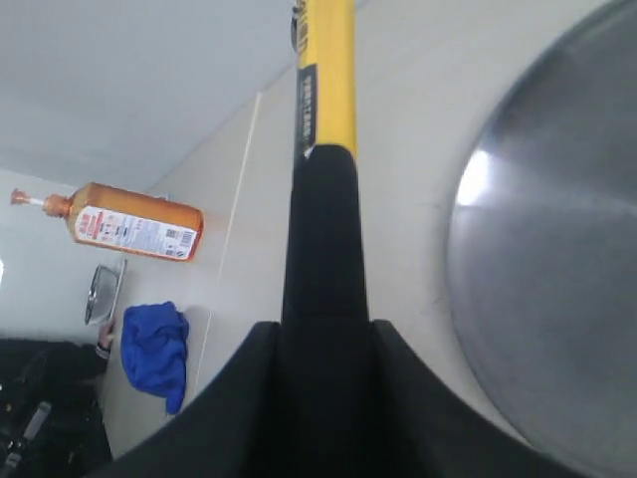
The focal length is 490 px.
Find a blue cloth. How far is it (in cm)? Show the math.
Location: (155, 329)
Opposite edges: (152, 393), (156, 305)
Apparent span = √((156 − 152)² + (393 − 305)²) = 88 px
Real span ≈ 14.3 cm
Depth = focal length × real span ÷ apparent span = 490 × 14.3 ÷ 88 = 79.6 cm
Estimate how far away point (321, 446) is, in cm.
8.2
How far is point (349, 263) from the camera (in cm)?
9.9
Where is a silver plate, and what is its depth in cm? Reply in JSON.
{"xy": [542, 258], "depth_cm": 23.2}
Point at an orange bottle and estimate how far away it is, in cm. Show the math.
Location: (105, 216)
Opposite edges: (100, 246), (112, 187)
Apparent span = √((112 − 100)² + (246 − 187)²) = 60 px
Real span ≈ 9.9 cm
Depth = focal length × real span ÷ apparent span = 490 × 9.9 ÷ 60 = 80.8 cm
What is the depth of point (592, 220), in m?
0.217
